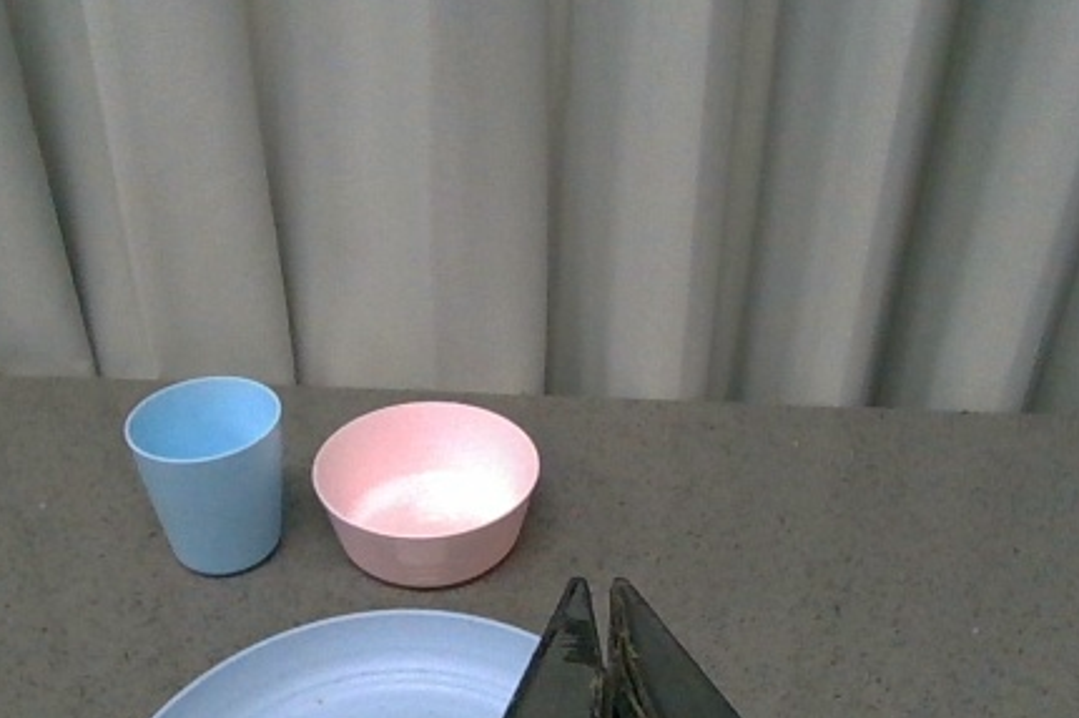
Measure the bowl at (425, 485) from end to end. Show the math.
Physical size ~ 11.5 cm
Edges: (317, 494), (530, 494)
Size in pixels = 530 - 317 = 213 px
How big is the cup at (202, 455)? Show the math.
Physical size ~ 10.4 cm
Edges: (200, 380), (207, 573)
Size in pixels = sqrt((207 - 200)**2 + (573 - 380)**2) = 193 px
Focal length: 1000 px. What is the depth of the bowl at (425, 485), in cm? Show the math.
Depth = focal length * physical size / size in pixels = 1000 * 11.5 / 213 = 54.0 cm
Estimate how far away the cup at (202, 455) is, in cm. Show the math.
Depth = focal length * physical size / size in pixels = 1000 * 10.4 / 193 = 53.9 cm
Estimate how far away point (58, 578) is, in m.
0.53
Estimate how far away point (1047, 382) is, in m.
0.69
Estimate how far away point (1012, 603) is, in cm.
50.5
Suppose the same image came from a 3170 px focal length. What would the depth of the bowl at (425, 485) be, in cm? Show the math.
Depth = focal length * physical size / size in pixels = 3170 * 11.5 / 213 = 171.2 cm
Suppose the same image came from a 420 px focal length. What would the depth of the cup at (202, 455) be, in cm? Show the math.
Depth = focal length * physical size / size in pixels = 420 * 10.4 / 193 = 22.6 cm
